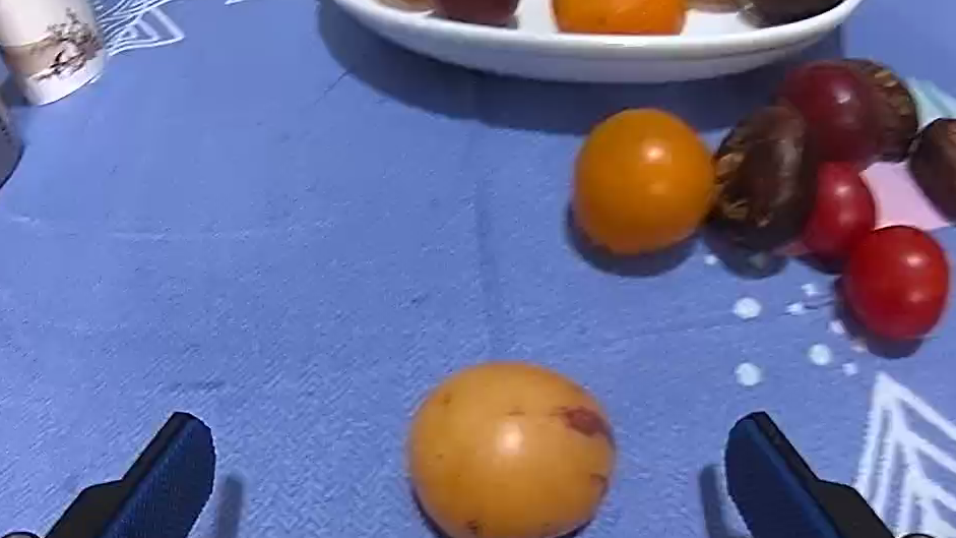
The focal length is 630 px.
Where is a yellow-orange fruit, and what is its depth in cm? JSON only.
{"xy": [510, 458], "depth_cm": 10.4}
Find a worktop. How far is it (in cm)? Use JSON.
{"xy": [272, 236], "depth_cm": 18.6}
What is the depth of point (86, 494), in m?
0.077
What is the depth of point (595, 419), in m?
0.113
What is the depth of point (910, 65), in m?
0.230
